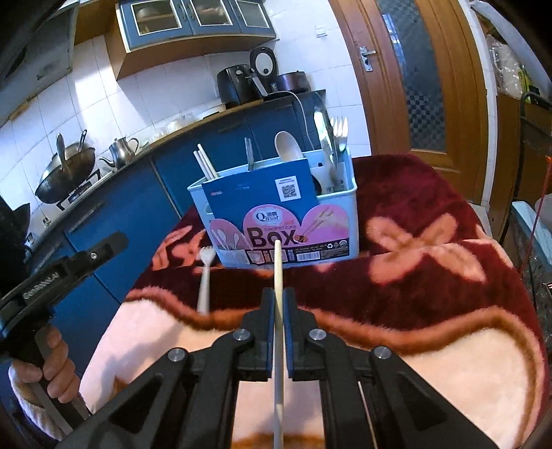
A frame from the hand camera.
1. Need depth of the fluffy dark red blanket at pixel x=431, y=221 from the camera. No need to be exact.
Approximately 23 cm
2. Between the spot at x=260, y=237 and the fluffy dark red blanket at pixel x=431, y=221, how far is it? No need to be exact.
Approximately 23 cm
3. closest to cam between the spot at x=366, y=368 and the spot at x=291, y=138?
The spot at x=366, y=368
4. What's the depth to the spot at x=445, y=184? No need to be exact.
Approximately 27 cm
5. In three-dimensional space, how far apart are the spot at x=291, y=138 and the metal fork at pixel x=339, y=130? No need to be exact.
Approximately 6 cm
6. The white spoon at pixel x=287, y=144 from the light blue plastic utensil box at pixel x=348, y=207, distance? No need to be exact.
Approximately 10 cm
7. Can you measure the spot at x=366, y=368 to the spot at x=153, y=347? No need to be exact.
Approximately 25 cm
